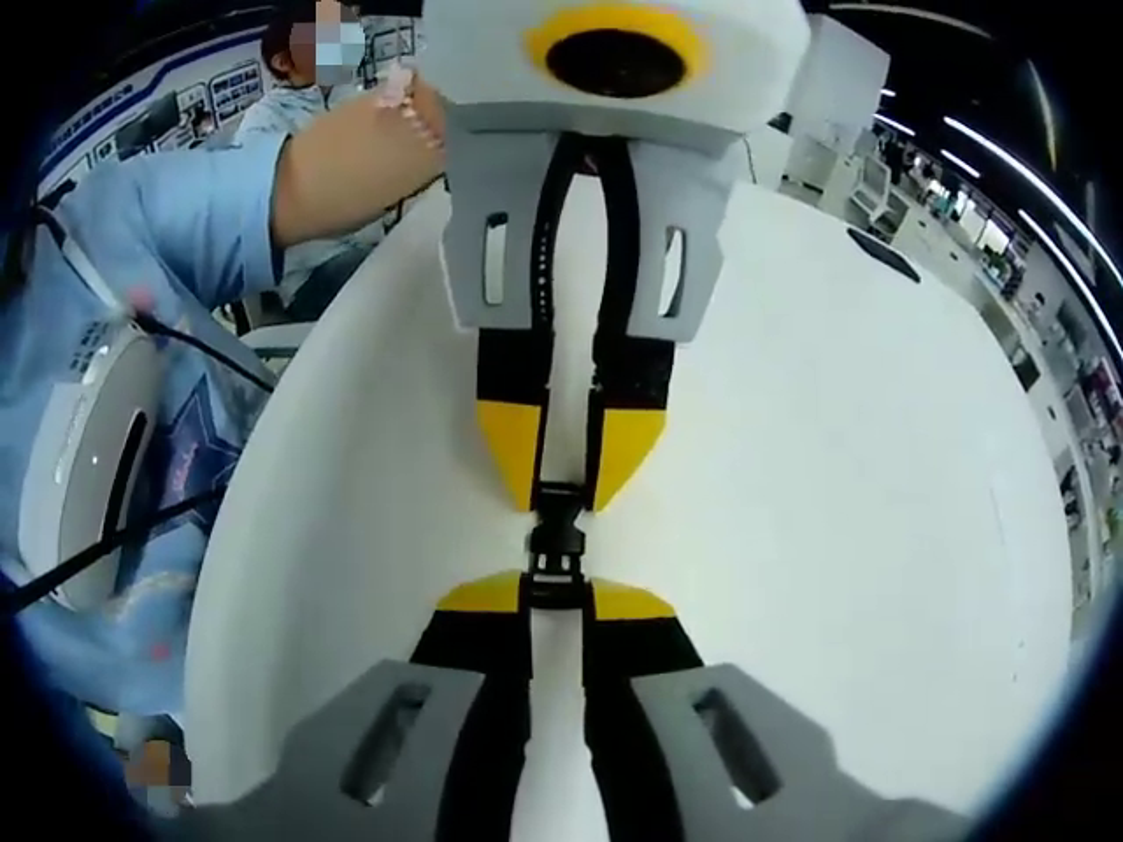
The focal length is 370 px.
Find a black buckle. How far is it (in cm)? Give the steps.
Position in the image: (555, 544)
Opposite edges: (529, 546), (585, 546)
Size in the image = 585 - 529 = 56 px
Actual size: about 2.2 cm
Distance = focal length * actual size / size in the image = 370 * 2.2 / 56 = 14.5 cm
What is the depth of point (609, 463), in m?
0.13
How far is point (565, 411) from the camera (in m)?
0.18
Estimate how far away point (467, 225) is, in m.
0.10
